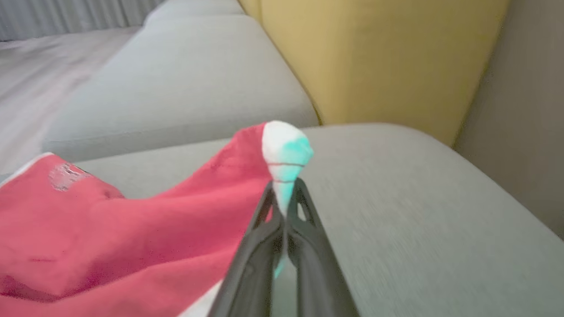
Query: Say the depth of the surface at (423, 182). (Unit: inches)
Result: 12.4 inches.
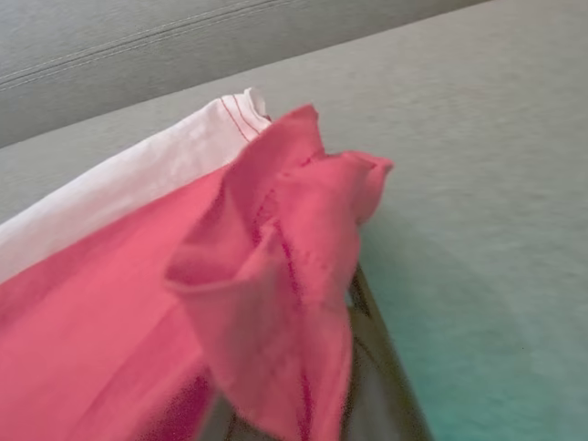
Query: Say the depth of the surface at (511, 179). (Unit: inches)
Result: 6.3 inches.
